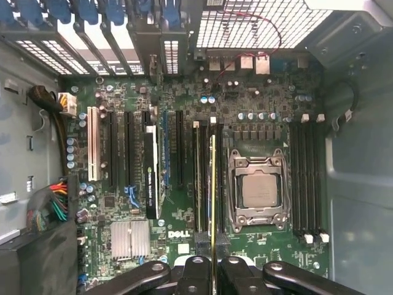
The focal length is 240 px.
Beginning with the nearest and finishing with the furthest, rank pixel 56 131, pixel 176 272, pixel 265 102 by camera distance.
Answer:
pixel 176 272
pixel 56 131
pixel 265 102

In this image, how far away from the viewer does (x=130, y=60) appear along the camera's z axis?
252mm

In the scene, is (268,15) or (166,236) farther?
(166,236)

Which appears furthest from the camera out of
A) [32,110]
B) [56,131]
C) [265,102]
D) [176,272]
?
[265,102]

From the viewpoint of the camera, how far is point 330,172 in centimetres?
30.7

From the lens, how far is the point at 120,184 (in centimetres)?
29.4

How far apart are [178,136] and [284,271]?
210 millimetres

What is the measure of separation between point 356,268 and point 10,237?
1.115 ft

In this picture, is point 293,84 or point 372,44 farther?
point 293,84

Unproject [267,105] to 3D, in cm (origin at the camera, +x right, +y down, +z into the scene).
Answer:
(9.1, -5.8, 30.9)

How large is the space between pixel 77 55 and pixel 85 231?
19.7 centimetres

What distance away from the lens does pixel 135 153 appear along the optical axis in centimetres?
29.4

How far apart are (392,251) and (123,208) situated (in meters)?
0.278

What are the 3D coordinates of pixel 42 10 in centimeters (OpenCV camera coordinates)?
(-11.2, -10.4, 17.7)

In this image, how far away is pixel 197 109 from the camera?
0.987 ft

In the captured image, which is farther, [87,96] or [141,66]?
[87,96]

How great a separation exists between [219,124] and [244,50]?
88 mm

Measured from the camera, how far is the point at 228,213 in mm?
301

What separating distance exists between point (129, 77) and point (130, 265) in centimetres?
22.8

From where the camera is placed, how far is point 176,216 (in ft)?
0.977

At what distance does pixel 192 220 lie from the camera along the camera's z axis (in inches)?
11.76

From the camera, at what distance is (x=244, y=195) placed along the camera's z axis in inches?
11.67

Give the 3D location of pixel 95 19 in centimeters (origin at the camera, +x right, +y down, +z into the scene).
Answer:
(-7.5, -9.9, 18.1)
